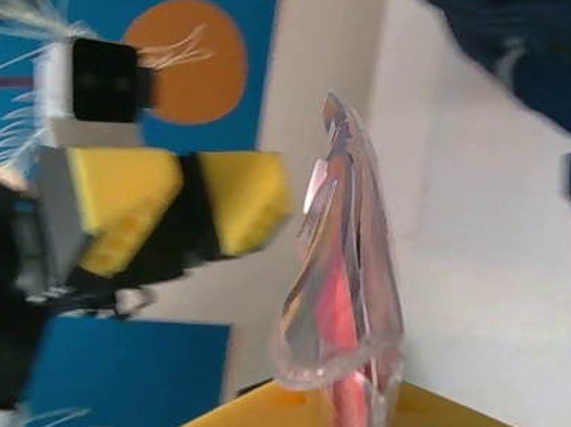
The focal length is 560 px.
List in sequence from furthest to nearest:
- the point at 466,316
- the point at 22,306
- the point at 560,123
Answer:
the point at 466,316 → the point at 22,306 → the point at 560,123

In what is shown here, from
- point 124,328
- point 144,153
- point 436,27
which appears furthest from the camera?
point 124,328

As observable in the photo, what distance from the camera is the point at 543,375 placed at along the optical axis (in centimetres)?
33.9

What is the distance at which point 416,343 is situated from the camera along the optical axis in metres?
0.520

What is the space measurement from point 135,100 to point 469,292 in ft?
0.950

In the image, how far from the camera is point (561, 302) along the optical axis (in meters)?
0.330

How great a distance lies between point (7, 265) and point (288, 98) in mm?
501

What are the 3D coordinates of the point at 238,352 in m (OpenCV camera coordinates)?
(-0.065, 0.197, 0.813)

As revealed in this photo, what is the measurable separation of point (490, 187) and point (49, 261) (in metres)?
0.317

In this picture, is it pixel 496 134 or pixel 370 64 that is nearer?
pixel 496 134

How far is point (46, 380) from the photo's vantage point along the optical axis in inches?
30.02

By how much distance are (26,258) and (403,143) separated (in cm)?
43.0

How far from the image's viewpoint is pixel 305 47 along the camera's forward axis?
0.767m

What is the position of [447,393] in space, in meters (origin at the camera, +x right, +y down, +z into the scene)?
(0.134, 0.149, 0.453)

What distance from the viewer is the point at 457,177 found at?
0.478m

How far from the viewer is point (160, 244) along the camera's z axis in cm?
29.5

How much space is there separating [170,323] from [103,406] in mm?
138

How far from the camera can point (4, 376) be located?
36.9cm

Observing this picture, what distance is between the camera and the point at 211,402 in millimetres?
811

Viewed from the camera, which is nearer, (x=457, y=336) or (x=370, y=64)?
(x=457, y=336)

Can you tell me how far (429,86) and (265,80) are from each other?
0.899 ft

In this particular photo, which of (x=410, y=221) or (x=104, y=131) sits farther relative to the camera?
(x=410, y=221)

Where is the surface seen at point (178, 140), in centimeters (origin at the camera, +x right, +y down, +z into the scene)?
(-13.8, -9.7, 75.4)
